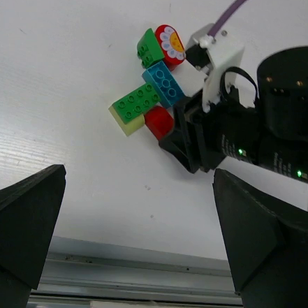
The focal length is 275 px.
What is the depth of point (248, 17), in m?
0.52
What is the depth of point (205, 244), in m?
0.41
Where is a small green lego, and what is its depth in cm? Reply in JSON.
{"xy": [149, 48], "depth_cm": 38.9}
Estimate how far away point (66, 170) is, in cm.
35.1
